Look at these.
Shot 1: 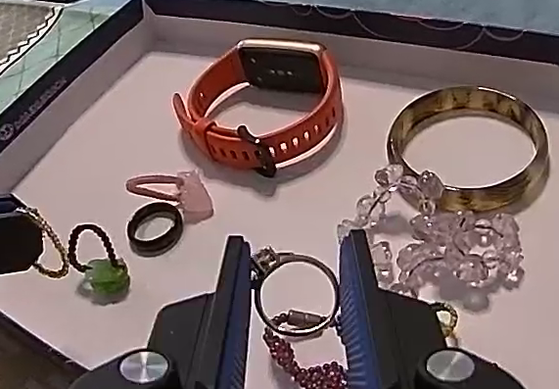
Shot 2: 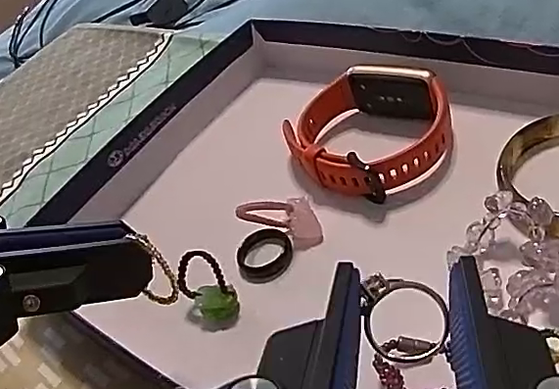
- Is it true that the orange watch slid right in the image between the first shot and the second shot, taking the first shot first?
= yes
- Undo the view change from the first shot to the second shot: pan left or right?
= right
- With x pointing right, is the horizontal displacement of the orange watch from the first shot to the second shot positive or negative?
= positive
